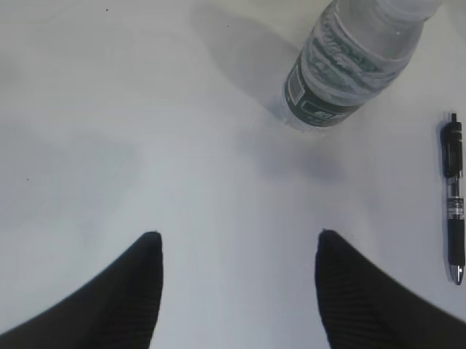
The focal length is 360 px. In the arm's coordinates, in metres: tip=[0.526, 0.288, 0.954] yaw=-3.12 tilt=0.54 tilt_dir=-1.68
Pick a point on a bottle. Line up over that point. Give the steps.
Bottle: at (361, 43)
Where the gripper would land: (220, 236)
Gap right in the image ≈ 0.063 m
Gap up in the image ≈ 0.101 m
Image right, in the arm's axes = (cos(yaw), sin(yaw)) = (cos(-3.12), sin(-3.12)) = (-1.000, -0.022)
Image up, in the arm's axes = (-sin(yaw), cos(yaw)) = (0.022, -1.000)
Move = gap right · image right + gap up · image up = 0.063 · (-1.000, -0.022) + 0.101 · (0.022, -1.000) = (-0.061, -0.102) m
Target = tip + move = (0.526, 0.288) + (-0.061, -0.102) = (0.465, 0.186) m
Distance to move = √((-0.061)² + (-0.102)²) = 0.119 m
Lined up before the move (within 0.02 m)? 0.119 ≥ 0.02, so no
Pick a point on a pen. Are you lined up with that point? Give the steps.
Pen: at (452, 143)
Where the gripper would land: (220, 236)
Gap right in the image ≈ 0.191 m
Gap up in the image ≈ 0.079 m
Image right, in the arm's axes = (cos(yaw), sin(yaw)) = (cos(-3.12), sin(-3.12)) = (-1.000, -0.022)
Image up, in the arm's axes = (-sin(yaw), cos(yaw)) = (0.022, -1.000)
Move = gap right · image right + gap up · image up = 0.191 · (-1.000, -0.022) + 0.079 · (0.022, -1.000) = (-0.189, -0.083) m
Target = tip + move = (0.526, 0.288) + (-0.189, -0.083) = (0.337, 0.205) m
Distance to move = √((-0.189)² + (-0.083)²) = 0.206 m
Lined up (within 0.02 m)? 0.206 ≥ 0.02, so no
